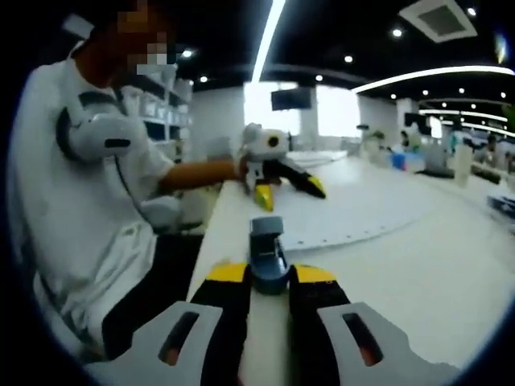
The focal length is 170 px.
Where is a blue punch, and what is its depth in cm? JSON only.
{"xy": [269, 264], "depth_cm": 10.9}
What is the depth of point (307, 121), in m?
4.457
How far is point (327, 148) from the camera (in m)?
4.590
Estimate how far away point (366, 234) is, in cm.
16.4
